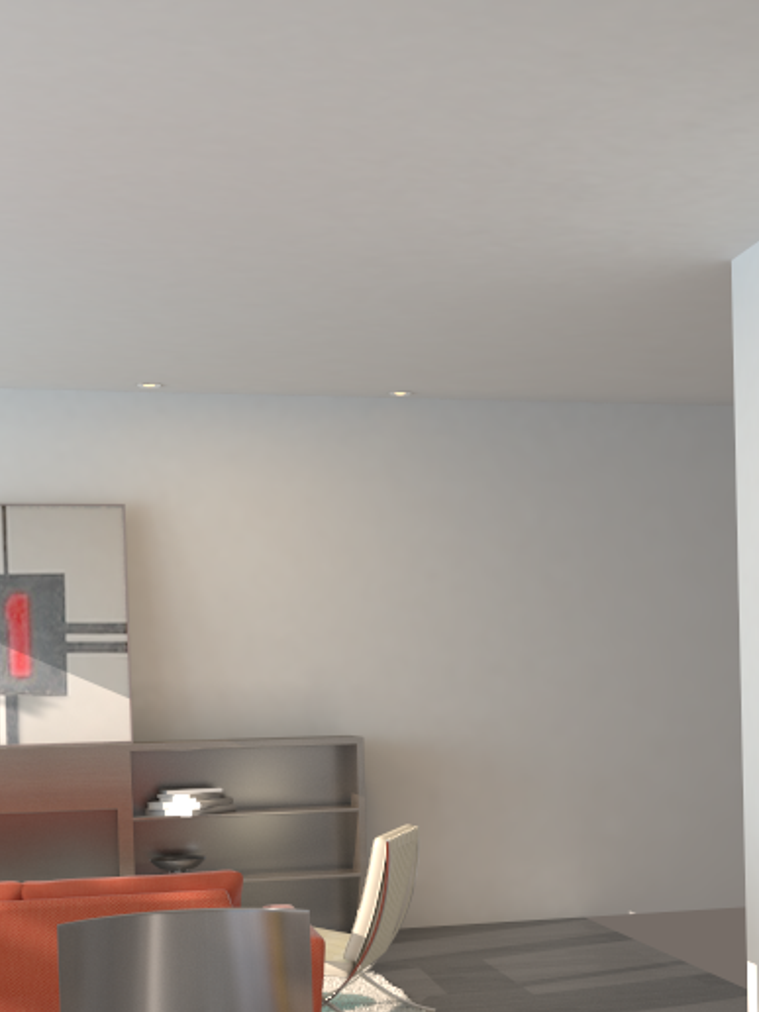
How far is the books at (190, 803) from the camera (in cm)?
954.0
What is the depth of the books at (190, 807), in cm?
954.2
